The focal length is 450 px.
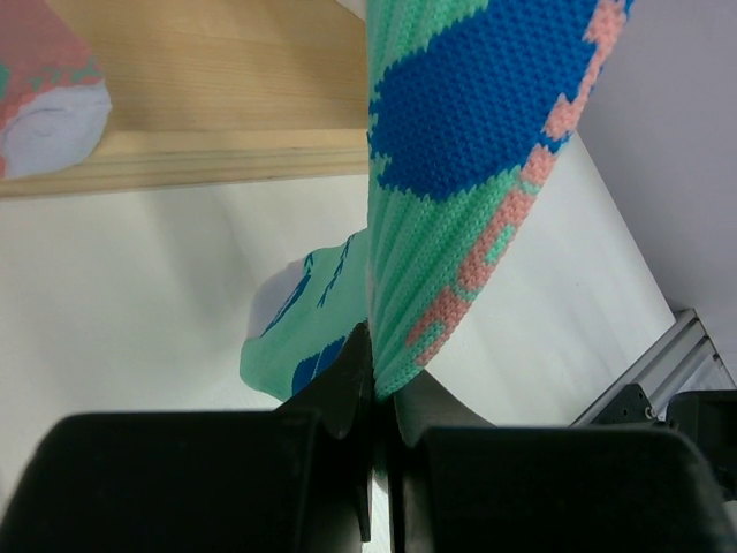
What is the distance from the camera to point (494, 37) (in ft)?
0.20

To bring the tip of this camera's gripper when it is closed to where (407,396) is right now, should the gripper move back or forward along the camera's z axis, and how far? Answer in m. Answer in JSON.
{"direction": "back", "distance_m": 0.062}

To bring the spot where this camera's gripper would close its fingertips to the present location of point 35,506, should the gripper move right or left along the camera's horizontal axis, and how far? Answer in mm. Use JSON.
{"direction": "left", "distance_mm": 24}

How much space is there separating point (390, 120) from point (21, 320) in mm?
295

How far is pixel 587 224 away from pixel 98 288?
555 millimetres

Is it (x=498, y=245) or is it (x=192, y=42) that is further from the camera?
(x=192, y=42)

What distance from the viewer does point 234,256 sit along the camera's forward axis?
344mm

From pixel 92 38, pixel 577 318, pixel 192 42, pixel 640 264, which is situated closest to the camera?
pixel 92 38

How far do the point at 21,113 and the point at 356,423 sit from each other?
26.2 cm

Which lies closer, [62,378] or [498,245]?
[498,245]

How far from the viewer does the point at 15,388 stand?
0.842 ft

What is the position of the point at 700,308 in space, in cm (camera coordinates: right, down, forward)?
(47.1, 4.5, 64.3)

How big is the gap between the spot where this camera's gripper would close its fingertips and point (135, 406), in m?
0.21

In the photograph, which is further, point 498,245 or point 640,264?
point 640,264

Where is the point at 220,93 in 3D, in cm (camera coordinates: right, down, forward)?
(-12.9, -15.3, 37.4)

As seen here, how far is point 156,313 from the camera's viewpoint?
305mm

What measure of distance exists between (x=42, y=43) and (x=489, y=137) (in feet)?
0.88

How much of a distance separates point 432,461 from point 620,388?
57.0 cm

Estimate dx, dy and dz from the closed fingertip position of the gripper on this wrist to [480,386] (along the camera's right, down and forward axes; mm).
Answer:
(99, 84, 273)

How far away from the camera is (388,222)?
0.08 meters

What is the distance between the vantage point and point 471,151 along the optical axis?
6.6cm

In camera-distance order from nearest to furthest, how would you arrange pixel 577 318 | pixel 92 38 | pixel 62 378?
1. pixel 62 378
2. pixel 92 38
3. pixel 577 318

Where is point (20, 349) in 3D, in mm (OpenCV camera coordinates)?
(-209, 43, 263)

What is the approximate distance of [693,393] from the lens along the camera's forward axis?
38.3 centimetres

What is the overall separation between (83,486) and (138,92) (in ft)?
1.25

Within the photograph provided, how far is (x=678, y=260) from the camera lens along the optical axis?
641mm

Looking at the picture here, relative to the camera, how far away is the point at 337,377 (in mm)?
99
